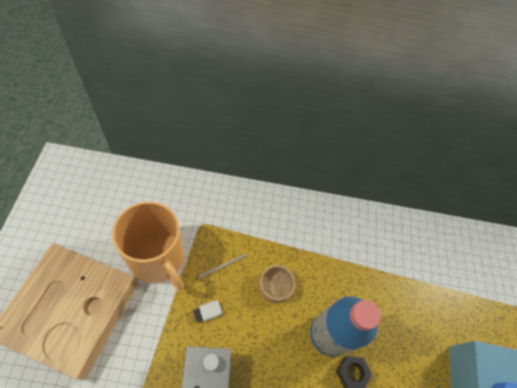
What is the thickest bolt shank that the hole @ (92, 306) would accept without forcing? 2.5 centimeters.
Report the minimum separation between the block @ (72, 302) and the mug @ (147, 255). 0.5 centimeters.
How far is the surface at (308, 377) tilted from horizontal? 0 deg.
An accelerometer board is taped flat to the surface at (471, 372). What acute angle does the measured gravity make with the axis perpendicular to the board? 90 deg.
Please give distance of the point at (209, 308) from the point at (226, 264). 7.2 centimeters.
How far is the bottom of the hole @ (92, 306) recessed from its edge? 1.0 centimeters.
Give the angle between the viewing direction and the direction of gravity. 29 deg.
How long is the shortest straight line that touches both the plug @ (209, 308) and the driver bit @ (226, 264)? 4.0 centimeters.
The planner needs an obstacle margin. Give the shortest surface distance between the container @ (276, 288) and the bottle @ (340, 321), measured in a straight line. 4.8 centimeters.
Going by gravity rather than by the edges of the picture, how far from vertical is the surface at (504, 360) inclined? 90 deg.
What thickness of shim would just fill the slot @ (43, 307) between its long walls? 2.4 centimeters.
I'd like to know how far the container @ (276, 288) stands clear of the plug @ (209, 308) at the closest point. 6.3 centimeters.
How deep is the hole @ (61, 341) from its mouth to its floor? 0.4 centimeters.
